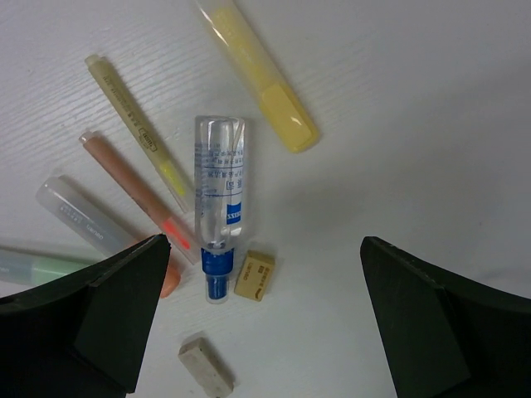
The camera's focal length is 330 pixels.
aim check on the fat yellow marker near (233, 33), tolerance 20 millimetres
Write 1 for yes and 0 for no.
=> 0
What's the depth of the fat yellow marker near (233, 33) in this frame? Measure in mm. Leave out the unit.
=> 199
